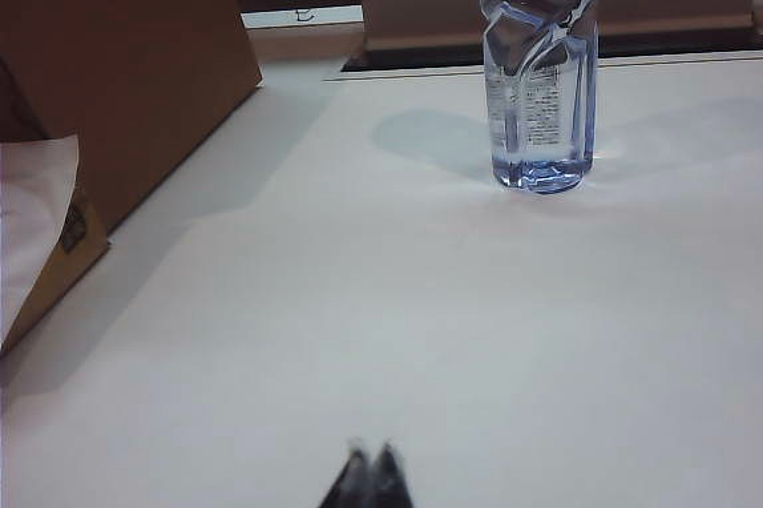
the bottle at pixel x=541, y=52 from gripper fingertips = 0.26m
